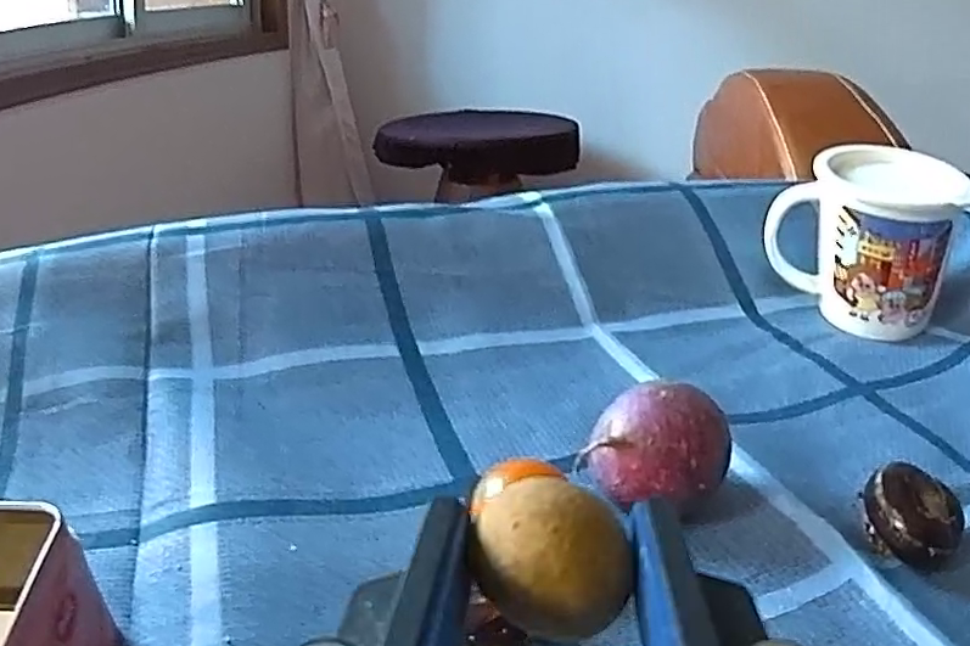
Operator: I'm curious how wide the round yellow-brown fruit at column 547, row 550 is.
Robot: Roughly 0.026 m.
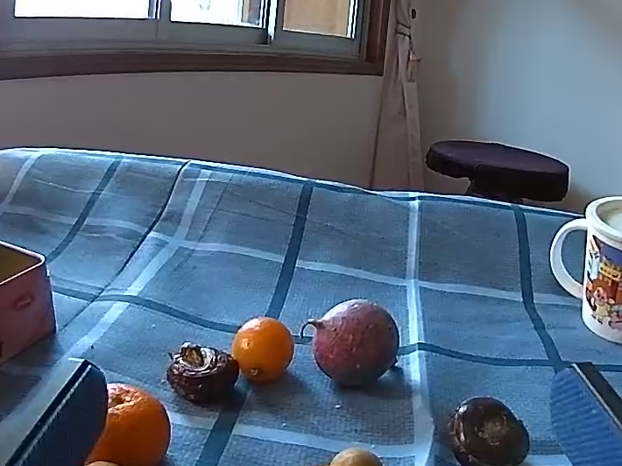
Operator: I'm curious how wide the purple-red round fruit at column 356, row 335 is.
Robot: Roughly 0.050 m.
